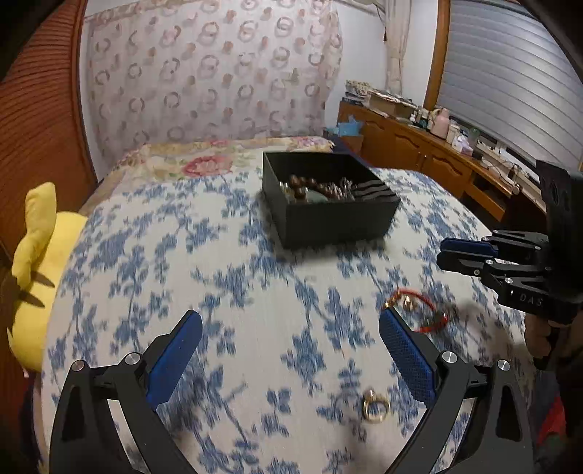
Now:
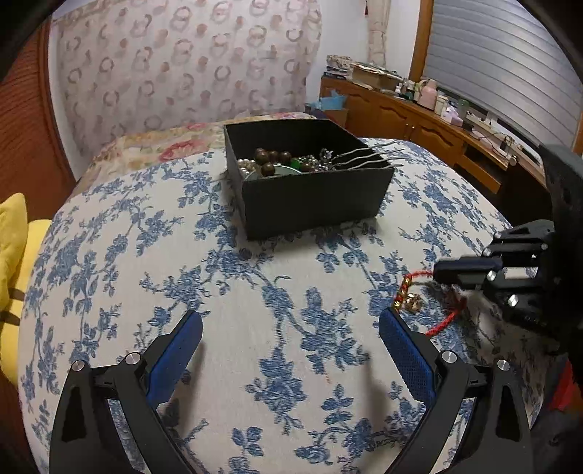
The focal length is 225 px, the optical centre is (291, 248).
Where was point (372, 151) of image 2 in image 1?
[384, 184]
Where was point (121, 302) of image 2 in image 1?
[172, 289]
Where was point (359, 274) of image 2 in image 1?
[369, 281]
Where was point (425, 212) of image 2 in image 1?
[426, 235]
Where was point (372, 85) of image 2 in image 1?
[388, 113]
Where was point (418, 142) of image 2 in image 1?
[427, 171]
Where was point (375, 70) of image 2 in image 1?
[392, 98]
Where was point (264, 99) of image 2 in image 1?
[284, 121]
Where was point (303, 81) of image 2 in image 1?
[322, 105]
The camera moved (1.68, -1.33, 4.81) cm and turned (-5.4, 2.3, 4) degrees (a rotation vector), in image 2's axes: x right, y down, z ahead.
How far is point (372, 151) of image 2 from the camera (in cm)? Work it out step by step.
Match in image 1: (384, 184)
Lens distortion: too large to triangulate
Estimated depth ≈ 18.6 cm
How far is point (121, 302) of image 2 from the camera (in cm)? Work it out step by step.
Match in image 1: (172, 289)
Lens distortion: too large to triangulate
Estimated depth ≈ 12.8 cm
